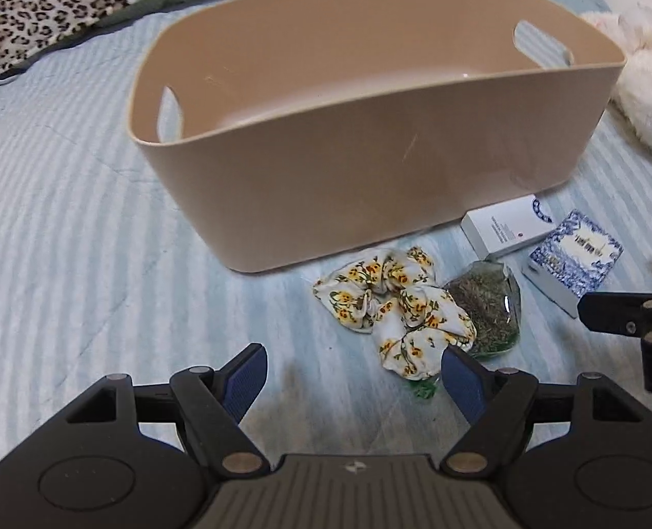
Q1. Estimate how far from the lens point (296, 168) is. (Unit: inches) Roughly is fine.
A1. 6 inches.

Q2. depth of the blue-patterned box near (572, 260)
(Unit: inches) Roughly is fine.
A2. 8 inches.

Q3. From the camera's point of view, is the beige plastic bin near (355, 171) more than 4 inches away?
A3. Yes.

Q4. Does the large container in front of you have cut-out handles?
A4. Yes, it does.

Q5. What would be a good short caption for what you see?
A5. Gripper approaching small items beside a bin

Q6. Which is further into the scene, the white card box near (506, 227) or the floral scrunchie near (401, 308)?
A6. The white card box.

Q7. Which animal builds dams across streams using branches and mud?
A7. Beavers build dams from branches and mud.

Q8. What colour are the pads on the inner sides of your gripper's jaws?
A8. The pads are dark blue.

